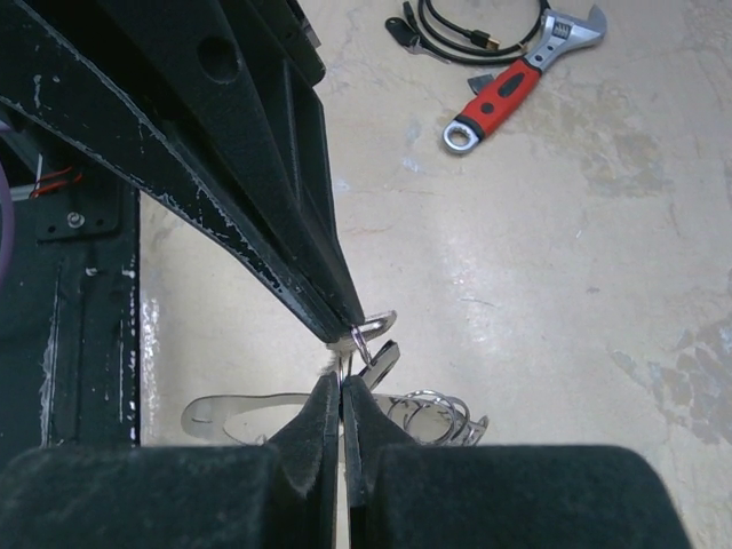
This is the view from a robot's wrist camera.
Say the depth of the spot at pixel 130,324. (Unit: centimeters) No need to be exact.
The camera is 39 cm from the spot at pixel 130,324.
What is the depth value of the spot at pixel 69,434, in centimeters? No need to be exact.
Roughly 35 cm from the viewpoint.
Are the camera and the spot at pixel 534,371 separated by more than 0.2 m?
Yep
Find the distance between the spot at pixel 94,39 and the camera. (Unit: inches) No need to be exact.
4 in or so.
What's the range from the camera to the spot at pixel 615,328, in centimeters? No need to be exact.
Around 40 cm.
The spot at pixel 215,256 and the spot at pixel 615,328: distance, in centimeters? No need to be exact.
Estimated: 33 cm.
